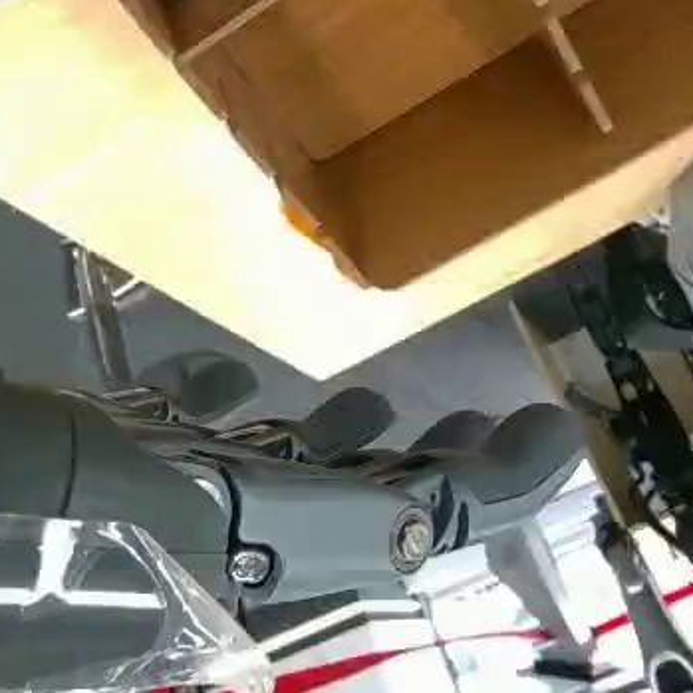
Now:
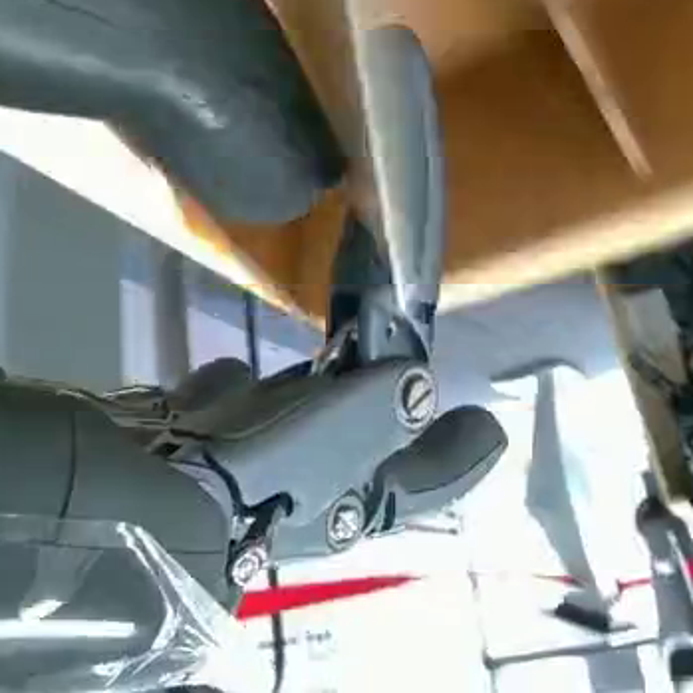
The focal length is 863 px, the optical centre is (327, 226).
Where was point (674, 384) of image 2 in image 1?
[611, 411]
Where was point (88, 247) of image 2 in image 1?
[43, 360]
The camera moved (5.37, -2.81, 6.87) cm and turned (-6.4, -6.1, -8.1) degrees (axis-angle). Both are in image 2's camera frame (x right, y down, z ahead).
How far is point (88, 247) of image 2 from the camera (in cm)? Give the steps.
Same point in image 1: (43, 360)
Lens distortion: small
Without the rotation = (43, 360) rotated by (6.4, 6.1, 8.1) degrees = (135, 227)
Shift in x = 135 - 88 = 47 px
Pixels from centre = 135 - 327 = -192 px
Depth = (focal length * move right - pixels from centre * move ahead) / shift = (863 * 5.37 - (-192) * 6.87) / 47 = (4634.31 - (-1319.04)) / 47 = 5953.35 / 47 = 126.7 cm
